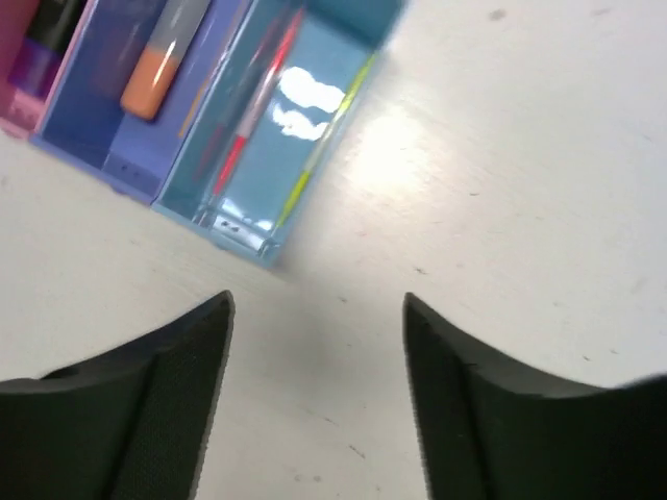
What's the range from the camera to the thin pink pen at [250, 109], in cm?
28.5 centimetres
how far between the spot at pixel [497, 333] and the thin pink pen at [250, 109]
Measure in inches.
9.7 inches
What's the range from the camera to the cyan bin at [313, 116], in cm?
28.7 centimetres
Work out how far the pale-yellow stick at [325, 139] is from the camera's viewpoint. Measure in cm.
28.9 centimetres
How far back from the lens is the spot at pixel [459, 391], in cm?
8.4 centimetres
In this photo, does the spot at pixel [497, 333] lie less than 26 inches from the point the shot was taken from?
yep
